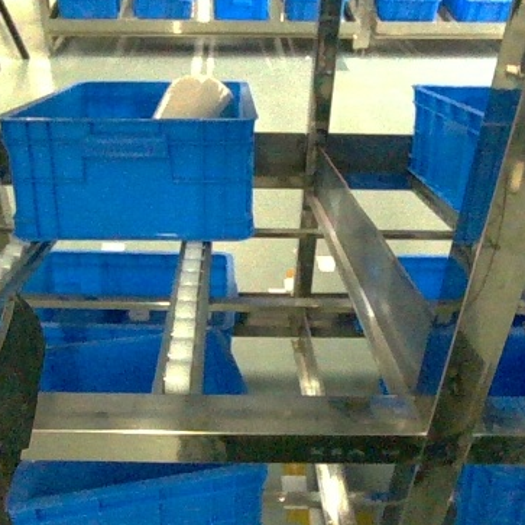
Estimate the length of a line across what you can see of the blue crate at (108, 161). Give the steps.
True size ~ 30.2 cm
Edge pixels: (10, 161), (252, 161)
Size in pixels = 252 - 10 = 242 px
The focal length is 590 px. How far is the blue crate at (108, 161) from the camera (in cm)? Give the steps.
Distance = focal length * true size / size in pixels = 590 * 30.2 / 242 = 73.6 cm
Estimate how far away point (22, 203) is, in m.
0.754
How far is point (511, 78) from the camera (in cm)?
32.4
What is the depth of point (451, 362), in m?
0.416
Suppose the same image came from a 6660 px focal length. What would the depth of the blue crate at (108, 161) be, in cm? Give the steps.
Distance = focal length * true size / size in pixels = 6660 * 30.2 / 242 = 831.1 cm
